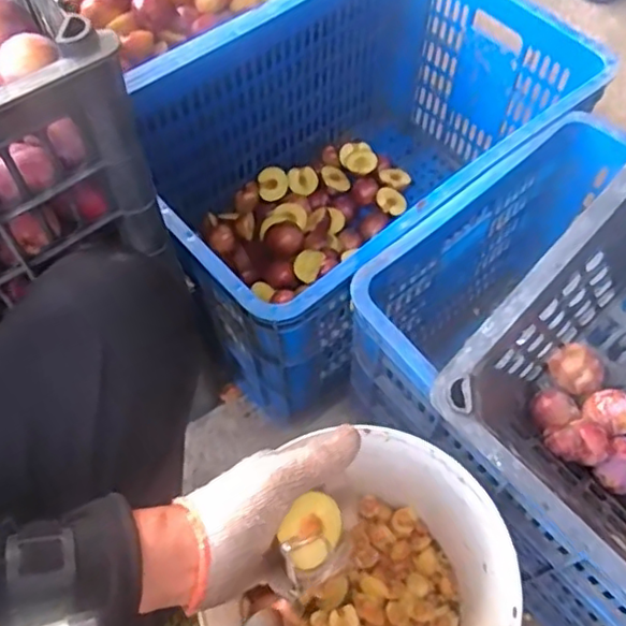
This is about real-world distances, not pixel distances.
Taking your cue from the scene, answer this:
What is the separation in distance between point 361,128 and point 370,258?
0.521 metres

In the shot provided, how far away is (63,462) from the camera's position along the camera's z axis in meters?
0.404

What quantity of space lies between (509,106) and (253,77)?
35.5cm

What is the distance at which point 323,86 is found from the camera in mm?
965

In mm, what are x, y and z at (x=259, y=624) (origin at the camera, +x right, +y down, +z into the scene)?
(-30, 177, 363)

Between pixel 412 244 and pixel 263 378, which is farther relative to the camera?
pixel 263 378

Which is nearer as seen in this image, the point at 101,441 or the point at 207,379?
the point at 101,441

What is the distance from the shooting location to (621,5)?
4.175 ft

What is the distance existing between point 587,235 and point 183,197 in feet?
2.173

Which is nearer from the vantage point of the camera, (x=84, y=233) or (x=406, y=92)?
(x=84, y=233)

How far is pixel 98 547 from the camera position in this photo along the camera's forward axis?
36.6cm

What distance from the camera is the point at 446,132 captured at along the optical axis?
3.404ft

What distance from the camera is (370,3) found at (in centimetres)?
88.5

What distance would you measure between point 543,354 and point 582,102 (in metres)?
0.307

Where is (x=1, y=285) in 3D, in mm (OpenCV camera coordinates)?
(-234, -21, 487)

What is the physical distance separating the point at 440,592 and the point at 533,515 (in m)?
0.168

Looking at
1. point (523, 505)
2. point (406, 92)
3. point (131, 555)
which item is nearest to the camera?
point (131, 555)

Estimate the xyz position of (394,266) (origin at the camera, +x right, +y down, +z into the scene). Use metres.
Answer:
(0.079, -0.045, 0.630)

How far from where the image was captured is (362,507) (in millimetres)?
731

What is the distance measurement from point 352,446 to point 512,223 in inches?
18.09

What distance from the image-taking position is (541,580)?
661mm

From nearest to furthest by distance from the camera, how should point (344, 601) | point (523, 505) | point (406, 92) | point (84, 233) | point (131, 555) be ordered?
point (131, 555) < point (84, 233) < point (523, 505) < point (344, 601) < point (406, 92)

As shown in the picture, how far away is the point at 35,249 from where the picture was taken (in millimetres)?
491
